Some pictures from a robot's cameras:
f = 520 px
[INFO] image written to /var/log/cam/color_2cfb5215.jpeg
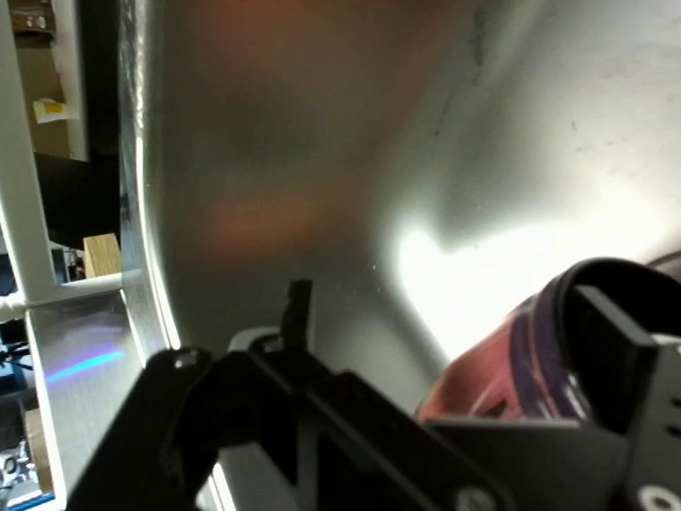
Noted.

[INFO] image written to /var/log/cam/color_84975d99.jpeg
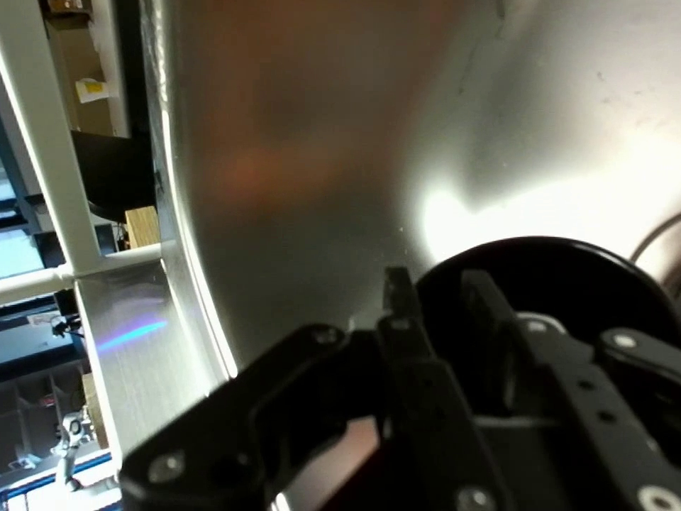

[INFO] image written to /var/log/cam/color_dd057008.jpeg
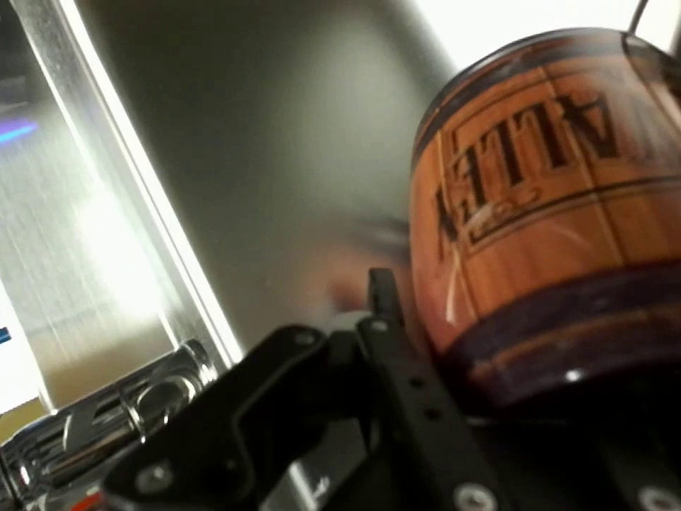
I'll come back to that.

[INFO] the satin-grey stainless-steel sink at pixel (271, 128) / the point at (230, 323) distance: 7 cm
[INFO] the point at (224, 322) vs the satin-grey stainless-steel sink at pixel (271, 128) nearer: the point at (224, 322)
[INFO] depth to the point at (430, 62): 23 cm
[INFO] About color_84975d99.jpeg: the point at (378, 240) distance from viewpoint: 29 cm
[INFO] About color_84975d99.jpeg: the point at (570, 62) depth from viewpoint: 21 cm
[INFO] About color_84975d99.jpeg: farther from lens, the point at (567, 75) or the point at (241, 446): the point at (567, 75)
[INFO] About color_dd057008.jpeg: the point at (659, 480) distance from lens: 8 cm
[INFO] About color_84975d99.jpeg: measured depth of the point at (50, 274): 38 cm
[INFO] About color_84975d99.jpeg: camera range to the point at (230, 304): 26 cm
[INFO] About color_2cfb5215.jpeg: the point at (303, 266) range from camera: 28 cm
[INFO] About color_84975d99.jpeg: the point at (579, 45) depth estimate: 21 cm
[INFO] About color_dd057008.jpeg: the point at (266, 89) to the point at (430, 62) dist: 8 cm
